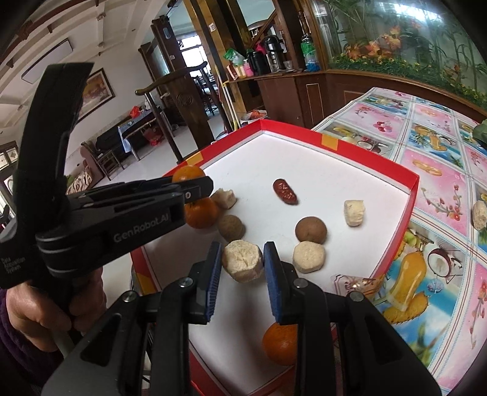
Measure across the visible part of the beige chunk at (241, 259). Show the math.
Physical size ≈ 2.8 cm
Endpoints: (239, 239), (244, 282)
Size in the image = √((244 − 239)² + (282 − 239)²) = 43 px
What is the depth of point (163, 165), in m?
2.391
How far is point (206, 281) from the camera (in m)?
0.078
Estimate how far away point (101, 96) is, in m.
3.007
